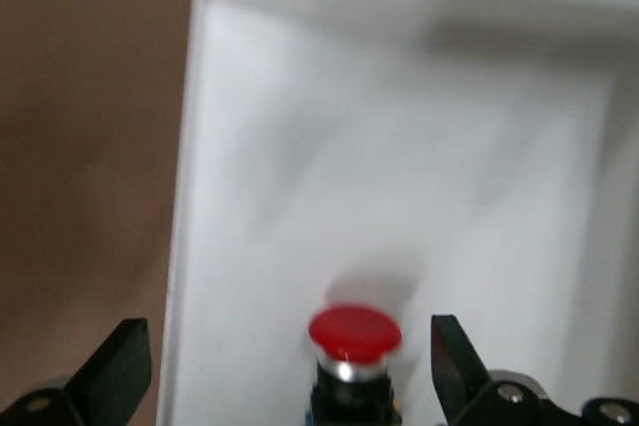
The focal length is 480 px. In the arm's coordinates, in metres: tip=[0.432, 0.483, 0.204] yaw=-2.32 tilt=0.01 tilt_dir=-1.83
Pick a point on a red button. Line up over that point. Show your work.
Red button: at (354, 347)
Going straight down, the gripper lands at: (298, 243)
Gap right in the image ≈ 0.027 m
Gap up in the image ≈ -0.047 m
Image right, in the arm's axes = (cos(yaw), sin(yaw)) = (cos(-2.32), sin(-2.32)) = (-0.681, -0.732)
Image up, in the arm's axes = (-sin(yaw), cos(yaw)) = (0.732, -0.681)
Move = gap right × image right + gap up × image up = 0.027 × (-0.681, -0.732) + (-0.047) × (0.732, -0.681) = (-0.053, 0.012) m
Target = tip + move = (0.432, 0.483) + (-0.053, 0.012) = (0.379, 0.495) m
Distance to move = √((-0.053)² + 0.012²) = 0.054 m
Lined up to begin with (within 0.02 m)? 0.054 ≥ 0.02, so no
